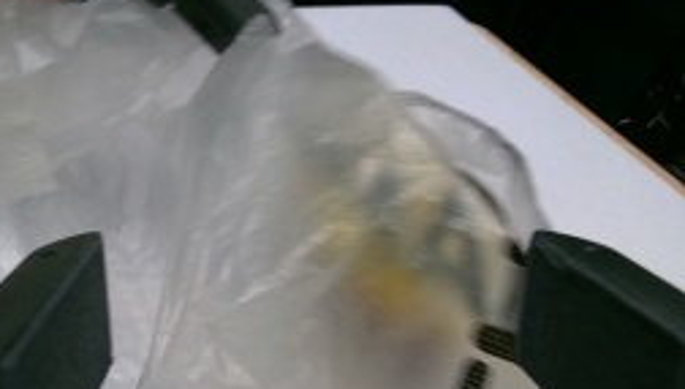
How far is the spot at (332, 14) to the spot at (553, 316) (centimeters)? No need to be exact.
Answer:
49 centimeters
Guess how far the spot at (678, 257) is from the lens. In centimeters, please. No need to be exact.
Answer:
42 centimeters
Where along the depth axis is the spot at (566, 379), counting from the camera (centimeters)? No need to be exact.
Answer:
9 centimeters
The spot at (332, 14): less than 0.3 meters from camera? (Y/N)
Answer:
N
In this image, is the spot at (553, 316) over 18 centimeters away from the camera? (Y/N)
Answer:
N
